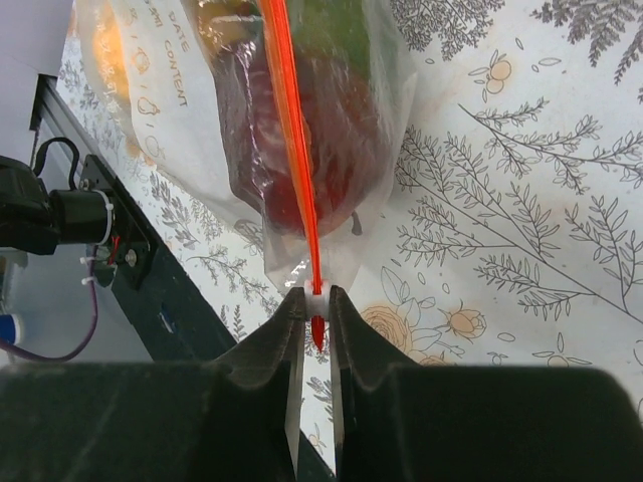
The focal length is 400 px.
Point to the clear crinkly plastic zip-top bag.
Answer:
[161,111]

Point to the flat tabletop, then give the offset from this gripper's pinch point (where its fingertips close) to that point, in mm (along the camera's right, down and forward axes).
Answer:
[521,201], offset (102, -41, 47)

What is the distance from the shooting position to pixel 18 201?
362mm

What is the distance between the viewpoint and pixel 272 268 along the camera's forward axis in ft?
0.552

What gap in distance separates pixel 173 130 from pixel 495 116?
0.517 feet

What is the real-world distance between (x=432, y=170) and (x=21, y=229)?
38.0cm

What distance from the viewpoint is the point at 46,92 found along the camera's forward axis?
2.007 feet

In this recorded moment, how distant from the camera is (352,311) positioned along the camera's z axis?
0.115m

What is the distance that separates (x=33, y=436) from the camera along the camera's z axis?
0.030m

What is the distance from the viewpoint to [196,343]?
1.243 ft

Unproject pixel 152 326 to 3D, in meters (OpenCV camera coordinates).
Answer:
(-0.186, 0.089, 0.430)

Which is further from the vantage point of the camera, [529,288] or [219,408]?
[529,288]

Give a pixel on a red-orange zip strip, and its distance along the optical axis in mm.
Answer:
[291,121], 125 mm

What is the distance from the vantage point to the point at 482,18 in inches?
8.05

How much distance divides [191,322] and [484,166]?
0.983 feet

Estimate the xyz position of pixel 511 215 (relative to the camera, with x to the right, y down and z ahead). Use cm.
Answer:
(9.7, -1.5, 20.0)

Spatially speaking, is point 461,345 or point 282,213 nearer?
point 282,213

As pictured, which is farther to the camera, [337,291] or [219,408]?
[337,291]

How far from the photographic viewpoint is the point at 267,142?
138 millimetres

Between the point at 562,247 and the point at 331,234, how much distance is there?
115 mm

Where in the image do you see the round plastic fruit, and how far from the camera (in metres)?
(332, 171), 0.147 metres
